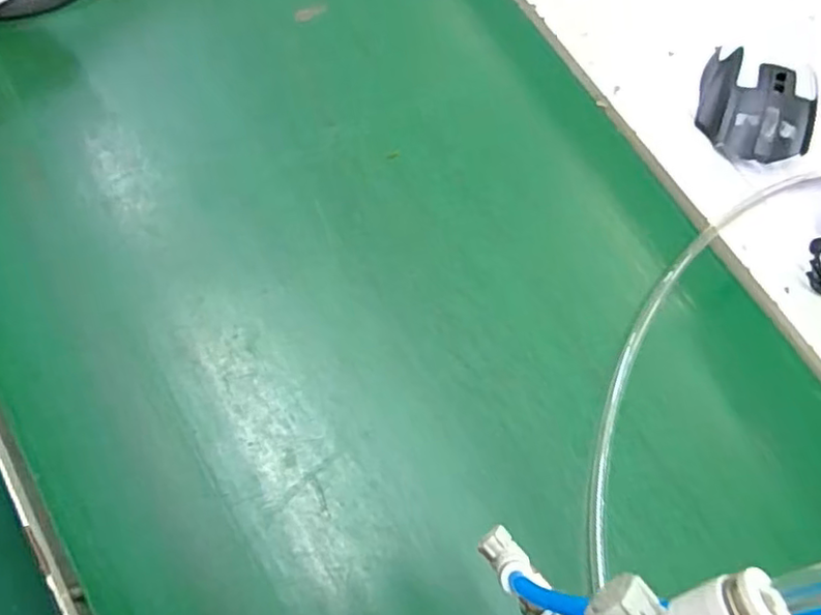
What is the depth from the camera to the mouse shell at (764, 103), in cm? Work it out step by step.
Edges: (696, 106), (818, 105)
Real size parallel to the image plane ≈ 8.3 cm
Size in the image = √((818 - 696)² + (106 - 105)²) = 122 px
Focal length ≈ 660 px
Depth = focal length × real size / size in the image = 660 × 8.3 / 122 = 44.9 cm
